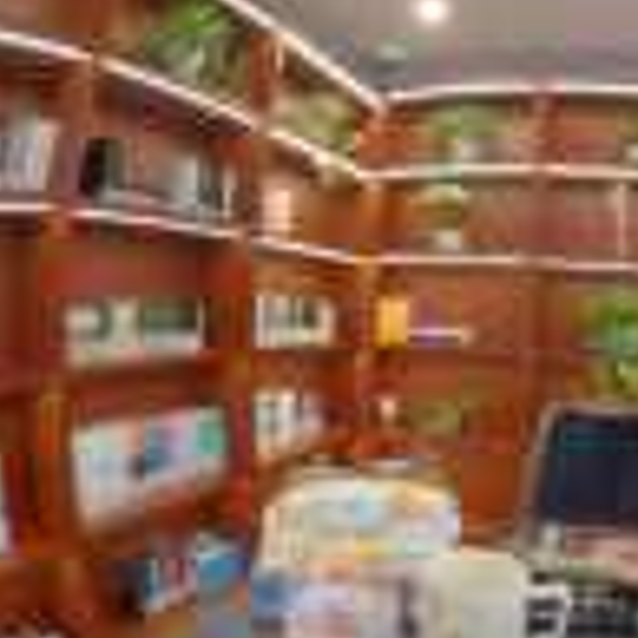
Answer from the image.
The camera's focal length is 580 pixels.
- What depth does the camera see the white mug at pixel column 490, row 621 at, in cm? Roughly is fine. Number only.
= 37
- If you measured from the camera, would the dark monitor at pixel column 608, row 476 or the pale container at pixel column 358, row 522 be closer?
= pale container
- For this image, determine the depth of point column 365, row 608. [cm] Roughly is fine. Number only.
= 27
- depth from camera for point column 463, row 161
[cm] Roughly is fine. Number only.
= 260
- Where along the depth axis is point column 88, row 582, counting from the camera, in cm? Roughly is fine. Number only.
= 141
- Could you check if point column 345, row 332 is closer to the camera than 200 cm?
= no
